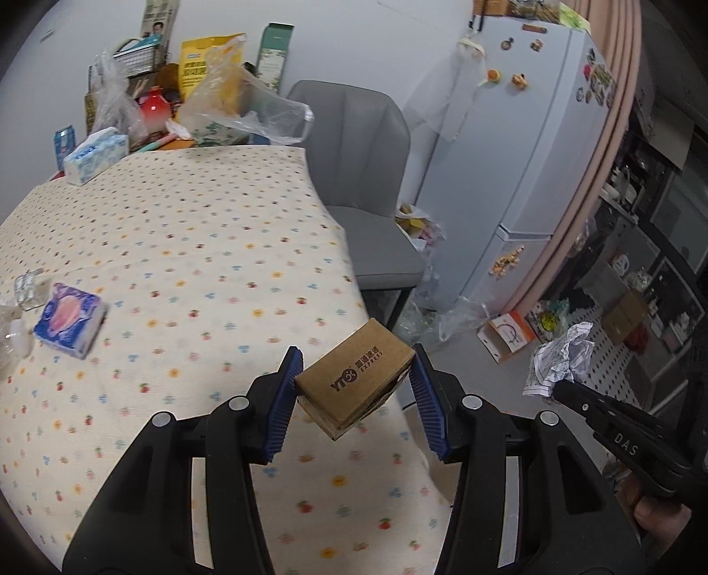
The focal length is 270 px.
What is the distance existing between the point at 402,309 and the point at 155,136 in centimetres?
93.9

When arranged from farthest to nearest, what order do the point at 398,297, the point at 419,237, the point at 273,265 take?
1. the point at 419,237
2. the point at 398,297
3. the point at 273,265

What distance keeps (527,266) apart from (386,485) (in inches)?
50.47

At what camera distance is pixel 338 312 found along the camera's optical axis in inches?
8.70

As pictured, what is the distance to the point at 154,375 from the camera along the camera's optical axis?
0.461 feet

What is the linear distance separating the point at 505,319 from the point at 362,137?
3.569 ft

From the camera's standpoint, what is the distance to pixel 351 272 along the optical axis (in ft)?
0.899

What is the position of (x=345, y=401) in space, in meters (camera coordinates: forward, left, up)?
(0.091, 0.003, -0.042)

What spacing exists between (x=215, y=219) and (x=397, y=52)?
39.37 inches

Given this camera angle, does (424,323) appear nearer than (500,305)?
Yes

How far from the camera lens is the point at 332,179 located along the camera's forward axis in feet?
3.051

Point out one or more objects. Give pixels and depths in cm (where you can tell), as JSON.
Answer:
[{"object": "dotted tablecloth", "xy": [177, 248], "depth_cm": 23.2}, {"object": "small brown cardboard box", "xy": [354, 387], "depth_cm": 9.5}, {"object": "blister pack", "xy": [29, 285]}, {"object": "white fridge", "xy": [522, 146], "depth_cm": 70.8}, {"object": "blue tissue pack", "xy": [69, 319]}]

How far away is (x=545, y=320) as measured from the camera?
4.305 feet

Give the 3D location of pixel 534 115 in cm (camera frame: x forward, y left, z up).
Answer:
(62.4, -60.0, 55.8)

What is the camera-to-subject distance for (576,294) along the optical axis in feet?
5.876

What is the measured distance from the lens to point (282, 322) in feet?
0.661

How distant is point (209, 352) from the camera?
0.547 ft
